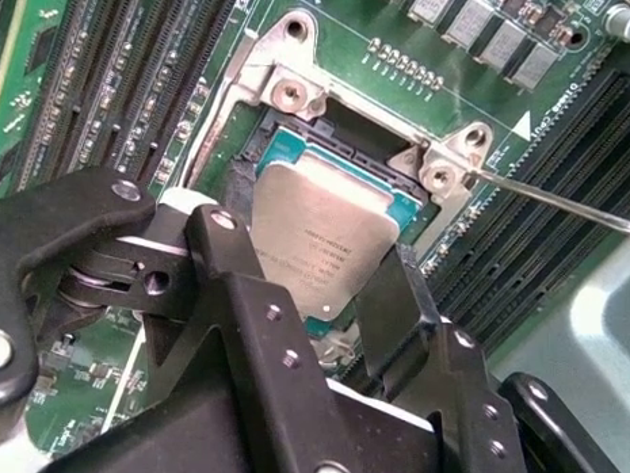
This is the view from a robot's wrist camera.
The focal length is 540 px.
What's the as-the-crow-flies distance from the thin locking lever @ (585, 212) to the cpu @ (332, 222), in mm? About 60 millimetres.
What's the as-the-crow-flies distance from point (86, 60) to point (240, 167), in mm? About 44 millimetres.
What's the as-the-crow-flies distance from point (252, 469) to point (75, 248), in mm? About 49 millimetres.
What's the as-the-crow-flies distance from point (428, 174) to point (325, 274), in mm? About 39 millimetres.
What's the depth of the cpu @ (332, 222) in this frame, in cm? About 14.6 centimetres.
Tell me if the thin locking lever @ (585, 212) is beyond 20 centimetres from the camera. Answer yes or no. No.
